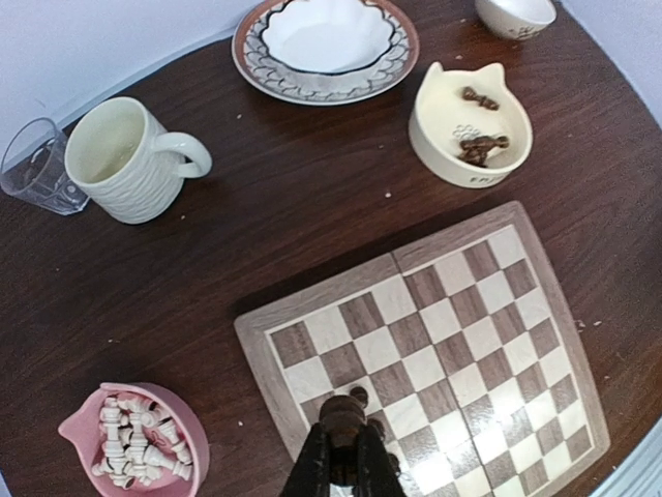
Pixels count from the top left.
Pixel (358, 114) or pixel (233, 395), farther from camera?
=> Pixel (358, 114)
How far does pixel (628, 240) lie from the point of view of this shot? Measure in cm.
=> Roughly 33.2 centimeters
Given 40 centimeters, is pixel (553, 320) nearer the camera than that? (yes/no)
=> Yes
Could you check if pixel (560, 425) is closer to the camera than 39 centimeters? (yes/no)
=> Yes
